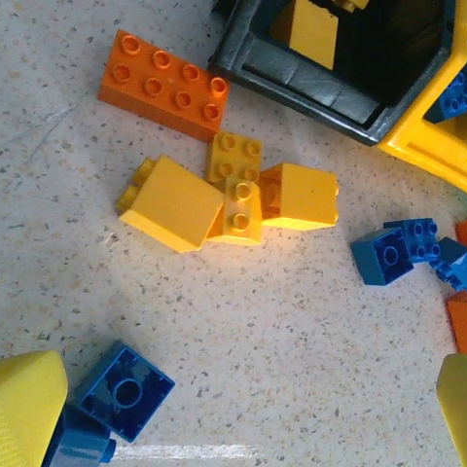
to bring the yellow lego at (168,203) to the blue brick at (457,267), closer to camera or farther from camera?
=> farther
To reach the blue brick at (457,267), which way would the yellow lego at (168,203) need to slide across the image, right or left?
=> right
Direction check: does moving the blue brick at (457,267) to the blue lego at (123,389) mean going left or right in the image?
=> left
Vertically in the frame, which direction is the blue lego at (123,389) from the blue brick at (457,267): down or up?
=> down
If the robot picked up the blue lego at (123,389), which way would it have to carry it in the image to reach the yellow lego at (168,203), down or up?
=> up
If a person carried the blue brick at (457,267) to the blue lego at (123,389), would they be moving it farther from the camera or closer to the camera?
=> closer
